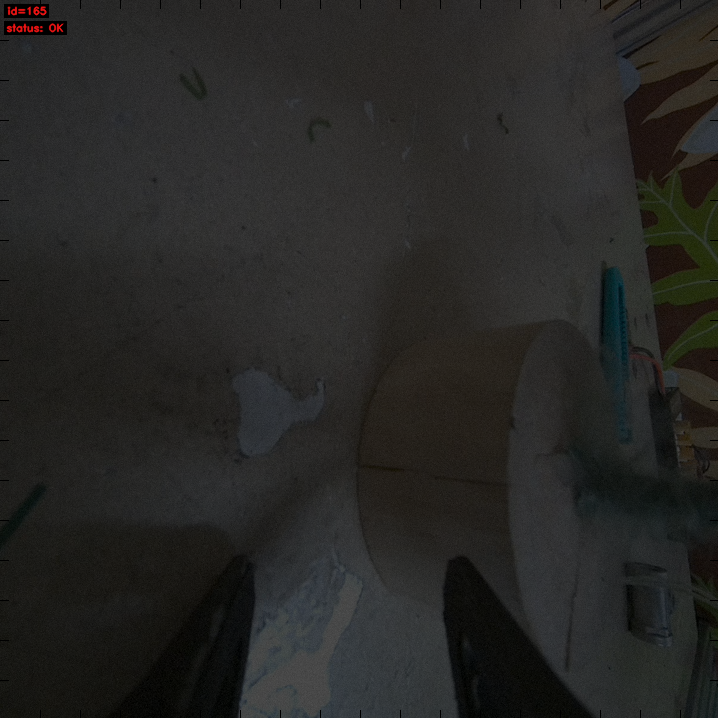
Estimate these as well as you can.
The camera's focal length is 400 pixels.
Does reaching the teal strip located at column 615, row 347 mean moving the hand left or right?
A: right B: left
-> A: right
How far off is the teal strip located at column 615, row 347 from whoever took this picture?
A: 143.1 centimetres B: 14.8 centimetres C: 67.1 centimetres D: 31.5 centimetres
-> D: 31.5 centimetres
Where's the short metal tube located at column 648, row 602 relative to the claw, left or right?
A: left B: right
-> B: right
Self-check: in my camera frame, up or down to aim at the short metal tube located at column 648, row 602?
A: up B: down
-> B: down
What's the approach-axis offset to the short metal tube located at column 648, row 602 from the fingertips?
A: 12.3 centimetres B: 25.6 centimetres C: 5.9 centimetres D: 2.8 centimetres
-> A: 12.3 centimetres
